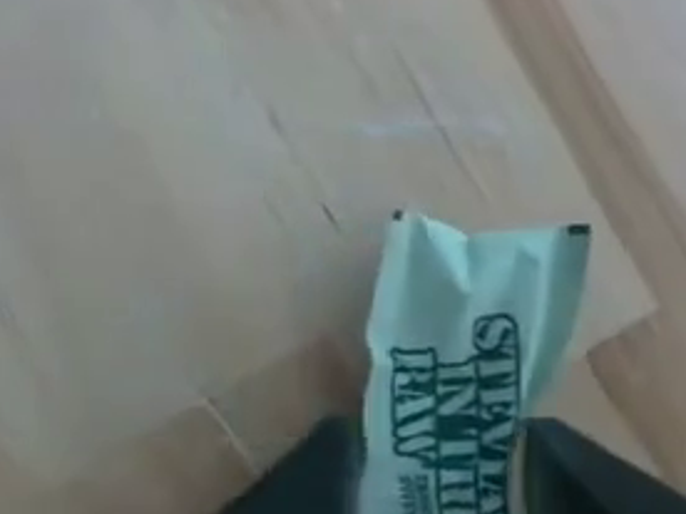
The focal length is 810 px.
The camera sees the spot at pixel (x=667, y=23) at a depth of 118 millimetres.
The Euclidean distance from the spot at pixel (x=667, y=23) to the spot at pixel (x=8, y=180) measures 93 millimetres.
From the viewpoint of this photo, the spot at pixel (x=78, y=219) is 106 millimetres away.
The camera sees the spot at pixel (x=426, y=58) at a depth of 114 millimetres.
